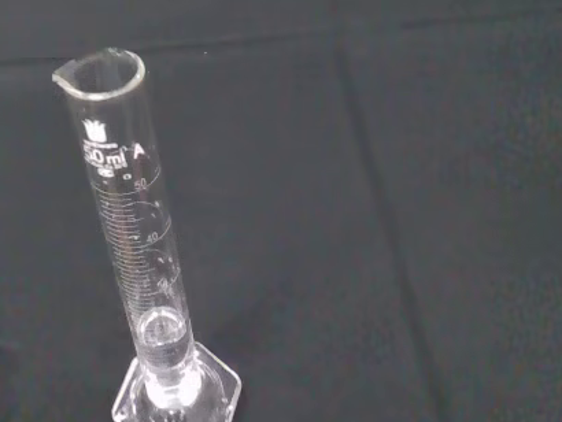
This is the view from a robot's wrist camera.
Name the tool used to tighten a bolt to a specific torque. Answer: A torque wrench
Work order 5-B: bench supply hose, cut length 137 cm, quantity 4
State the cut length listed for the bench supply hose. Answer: 137 cm
Roughly how far is point column 19, row 226 from the cylinder at column 141, row 251 in the actual scene in centimetres? Answer in JSON. Answer: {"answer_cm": 20.4}
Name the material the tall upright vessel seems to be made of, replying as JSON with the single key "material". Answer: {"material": "glass"}
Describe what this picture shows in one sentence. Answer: A clear graduated cylinder with white markings and a little liquid near the bottom stands on a dark surface.
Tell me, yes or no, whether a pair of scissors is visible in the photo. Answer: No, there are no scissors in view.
From where the camera sits, does point column 55, row 162 lie nearer than point column 165, row 295? Answer in JSON. Answer: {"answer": false}
